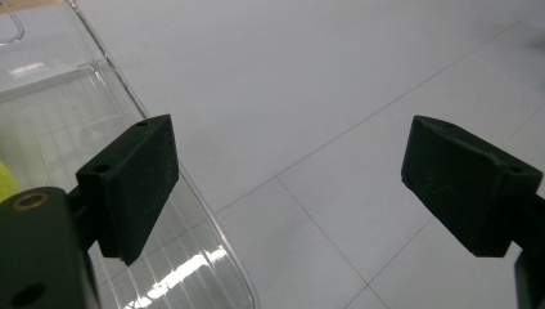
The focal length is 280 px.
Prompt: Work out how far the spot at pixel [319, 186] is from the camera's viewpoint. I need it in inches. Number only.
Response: 8

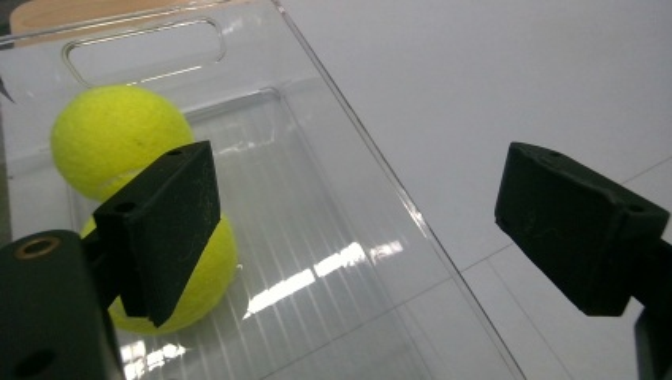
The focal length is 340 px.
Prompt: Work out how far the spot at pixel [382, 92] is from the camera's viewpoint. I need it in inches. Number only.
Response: 11

